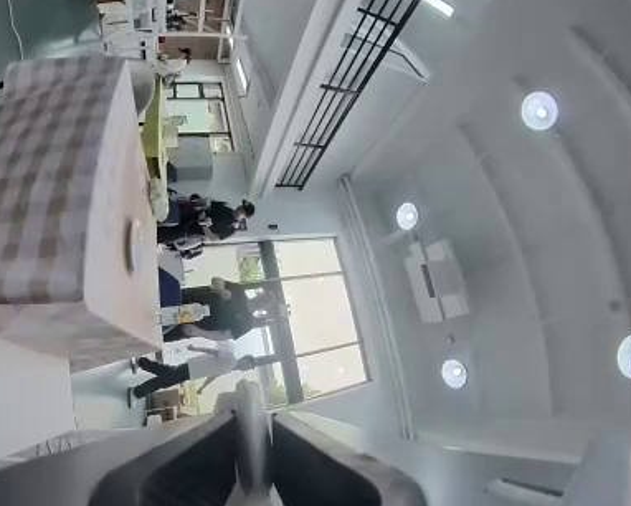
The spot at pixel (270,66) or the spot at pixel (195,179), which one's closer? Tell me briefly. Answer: Closer: the spot at pixel (270,66)
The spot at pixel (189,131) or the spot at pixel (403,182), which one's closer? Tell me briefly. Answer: Closer: the spot at pixel (189,131)
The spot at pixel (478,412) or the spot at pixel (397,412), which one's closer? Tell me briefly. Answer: Closer: the spot at pixel (478,412)
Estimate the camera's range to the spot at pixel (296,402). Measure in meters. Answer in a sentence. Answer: It's about 4.17 m away.
